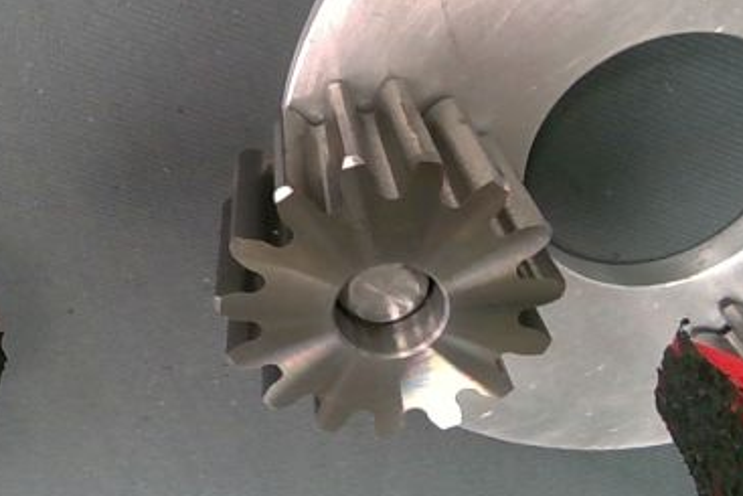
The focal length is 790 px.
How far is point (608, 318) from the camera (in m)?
0.154
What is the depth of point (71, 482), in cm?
18.6
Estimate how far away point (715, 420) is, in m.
0.085
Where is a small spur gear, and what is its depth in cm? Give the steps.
Pixel: (387, 266)
Edges: (275, 150), (475, 389)
Size in the image = √((475 − 275)² + (389 − 150)²) = 312 px
Real size ≈ 4.7 cm
Distance = focal length × real size ÷ size in the image = 790 × 4.7 ÷ 312 = 11.9 cm
